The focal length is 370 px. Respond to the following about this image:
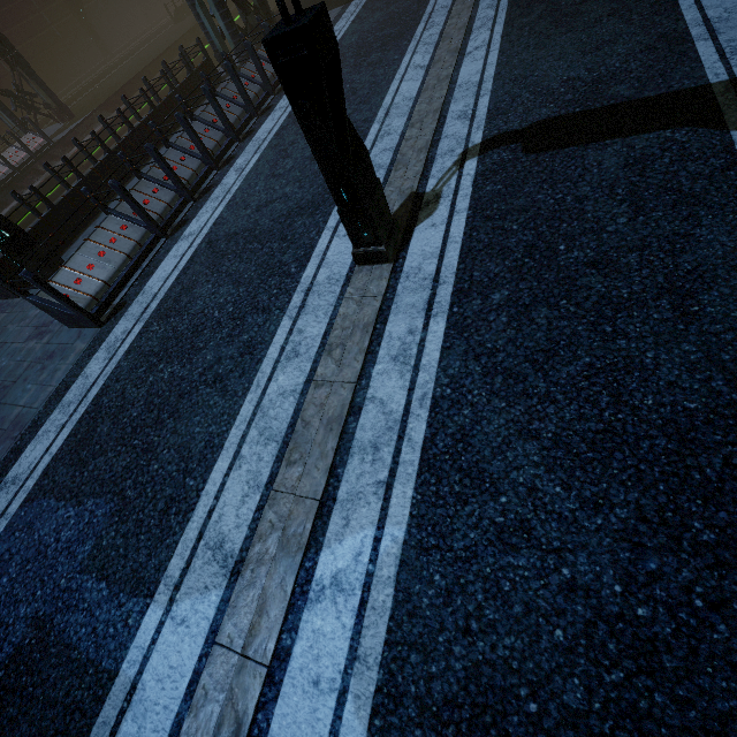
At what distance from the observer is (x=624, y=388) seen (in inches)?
120

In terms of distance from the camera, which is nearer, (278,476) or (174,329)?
(278,476)

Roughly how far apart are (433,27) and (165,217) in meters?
8.12

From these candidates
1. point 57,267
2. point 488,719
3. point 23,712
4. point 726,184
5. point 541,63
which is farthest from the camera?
point 57,267

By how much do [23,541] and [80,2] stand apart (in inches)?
1803

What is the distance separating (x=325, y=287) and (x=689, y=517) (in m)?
4.33

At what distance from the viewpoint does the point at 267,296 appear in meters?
5.39

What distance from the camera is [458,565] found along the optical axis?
276cm

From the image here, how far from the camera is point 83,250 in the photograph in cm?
695

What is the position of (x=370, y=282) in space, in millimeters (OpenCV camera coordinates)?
(22, -1114, 4785)

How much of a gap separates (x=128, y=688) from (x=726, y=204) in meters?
7.06

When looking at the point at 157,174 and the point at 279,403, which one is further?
the point at 157,174

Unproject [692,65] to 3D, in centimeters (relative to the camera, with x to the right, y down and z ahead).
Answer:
(443, -415, 504)

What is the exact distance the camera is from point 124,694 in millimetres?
3047

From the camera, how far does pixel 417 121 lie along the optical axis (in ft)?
22.2

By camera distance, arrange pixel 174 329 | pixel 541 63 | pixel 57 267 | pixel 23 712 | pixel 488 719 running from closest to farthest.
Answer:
pixel 488 719 < pixel 23 712 < pixel 174 329 < pixel 541 63 < pixel 57 267

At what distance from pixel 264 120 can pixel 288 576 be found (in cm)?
1075

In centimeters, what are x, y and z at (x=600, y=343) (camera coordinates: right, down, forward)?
(209, -22, 333)

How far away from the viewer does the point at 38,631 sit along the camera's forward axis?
3639 millimetres

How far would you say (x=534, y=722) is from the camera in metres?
2.19

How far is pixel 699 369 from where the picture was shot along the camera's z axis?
9.64 feet

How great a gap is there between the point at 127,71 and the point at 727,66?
31.2 m

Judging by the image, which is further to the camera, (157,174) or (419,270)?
(157,174)
